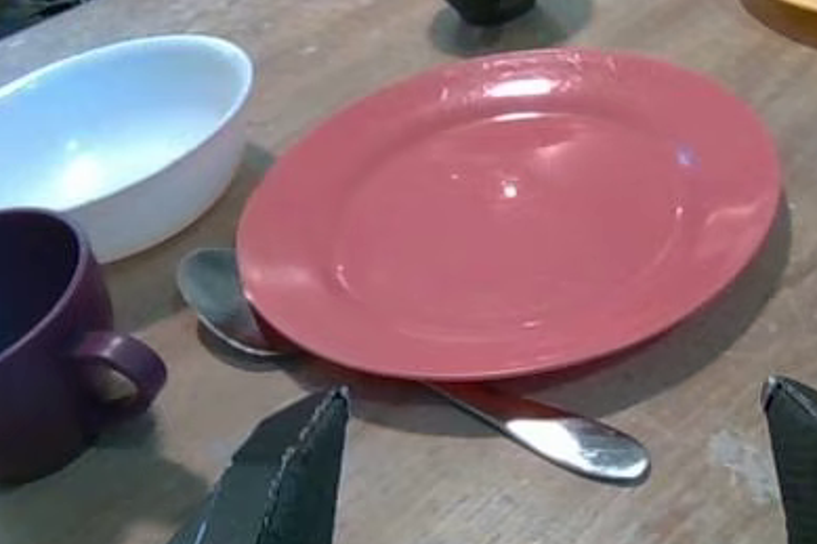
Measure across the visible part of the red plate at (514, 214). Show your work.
Physical span: about 20.7 cm
Opposite edges: (242, 264), (778, 166)
Span in pixels = sqrt((778 - 242)^2 + (264 - 166)^2) = 545 px
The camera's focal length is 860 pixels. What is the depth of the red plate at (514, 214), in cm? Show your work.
Distance from the camera = focal length * physical span / span in pixels = 860 * 20.7 / 545 = 32.7 cm
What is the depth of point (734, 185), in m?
0.32
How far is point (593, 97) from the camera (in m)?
0.39
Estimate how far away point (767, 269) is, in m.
0.29
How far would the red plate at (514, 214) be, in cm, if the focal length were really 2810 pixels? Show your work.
Distance from the camera = focal length * physical span / span in pixels = 2810 * 20.7 / 545 = 106.7 cm
